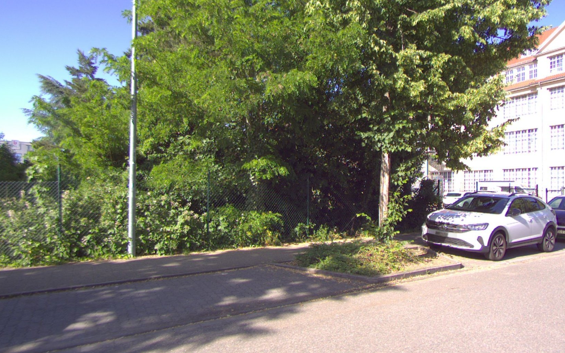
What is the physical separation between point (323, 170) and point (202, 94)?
5.55 metres

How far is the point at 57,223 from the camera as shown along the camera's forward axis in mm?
6619

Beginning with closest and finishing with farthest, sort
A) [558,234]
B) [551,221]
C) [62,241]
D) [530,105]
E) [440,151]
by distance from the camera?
[62,241] → [440,151] → [551,221] → [558,234] → [530,105]

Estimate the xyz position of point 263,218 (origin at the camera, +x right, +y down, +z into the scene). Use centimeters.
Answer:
(-51, 107, 887)

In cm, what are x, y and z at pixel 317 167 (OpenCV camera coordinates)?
(109, -28, 1075)

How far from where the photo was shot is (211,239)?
8.22 metres

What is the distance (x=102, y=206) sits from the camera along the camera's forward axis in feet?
25.1

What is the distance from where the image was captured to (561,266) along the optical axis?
6999 millimetres

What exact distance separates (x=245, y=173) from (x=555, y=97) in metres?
52.8

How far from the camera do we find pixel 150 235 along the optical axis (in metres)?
7.40

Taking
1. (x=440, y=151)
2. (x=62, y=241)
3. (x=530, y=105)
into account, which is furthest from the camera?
(x=530, y=105)

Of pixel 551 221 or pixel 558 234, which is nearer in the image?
pixel 551 221

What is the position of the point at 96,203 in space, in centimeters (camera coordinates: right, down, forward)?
(-411, 57, 744)

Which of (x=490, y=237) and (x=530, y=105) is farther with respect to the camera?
(x=530, y=105)

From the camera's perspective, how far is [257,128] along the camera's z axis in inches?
344

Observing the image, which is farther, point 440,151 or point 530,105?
point 530,105

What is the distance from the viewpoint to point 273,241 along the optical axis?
878cm

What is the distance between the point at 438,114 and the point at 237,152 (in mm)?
5363

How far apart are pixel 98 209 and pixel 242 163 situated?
11.2 feet

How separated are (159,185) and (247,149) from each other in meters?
3.27

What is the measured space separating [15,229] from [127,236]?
202 cm

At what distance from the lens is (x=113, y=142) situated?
10587 millimetres

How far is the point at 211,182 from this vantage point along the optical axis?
849 cm
